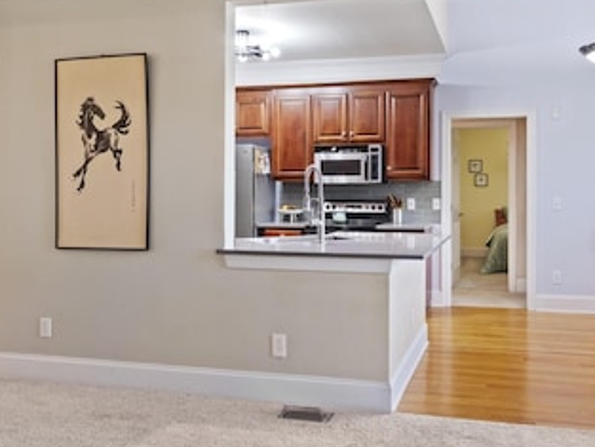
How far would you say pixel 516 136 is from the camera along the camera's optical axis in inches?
264

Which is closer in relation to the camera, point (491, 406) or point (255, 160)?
point (491, 406)

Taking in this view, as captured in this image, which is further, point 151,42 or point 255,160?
point 255,160

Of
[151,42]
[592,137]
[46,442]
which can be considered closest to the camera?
[46,442]

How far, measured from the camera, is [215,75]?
12.1 ft

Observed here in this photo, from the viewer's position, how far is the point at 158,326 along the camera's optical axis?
3.95m

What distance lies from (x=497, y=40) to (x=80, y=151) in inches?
160

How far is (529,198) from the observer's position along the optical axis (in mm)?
6151

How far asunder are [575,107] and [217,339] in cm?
421

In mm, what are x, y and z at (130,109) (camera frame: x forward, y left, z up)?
(3867, 973, 685)

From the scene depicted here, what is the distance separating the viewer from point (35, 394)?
155 inches

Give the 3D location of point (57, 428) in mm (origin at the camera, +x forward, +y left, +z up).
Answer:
(3400, 1144, -980)

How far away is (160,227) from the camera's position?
3.90 metres

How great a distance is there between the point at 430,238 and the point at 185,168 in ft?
5.24

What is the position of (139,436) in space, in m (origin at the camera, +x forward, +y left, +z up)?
(3.25, 0.72, -0.98)

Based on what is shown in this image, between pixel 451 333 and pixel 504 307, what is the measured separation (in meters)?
1.36

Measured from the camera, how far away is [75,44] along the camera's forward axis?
3.99m

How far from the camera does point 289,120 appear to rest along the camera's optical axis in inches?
269

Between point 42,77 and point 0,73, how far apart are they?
321 millimetres

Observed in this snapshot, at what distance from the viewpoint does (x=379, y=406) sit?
137 inches

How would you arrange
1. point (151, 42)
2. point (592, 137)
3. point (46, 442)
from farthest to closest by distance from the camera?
point (592, 137) > point (151, 42) > point (46, 442)

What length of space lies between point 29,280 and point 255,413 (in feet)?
5.73

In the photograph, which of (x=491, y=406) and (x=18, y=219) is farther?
(x=18, y=219)
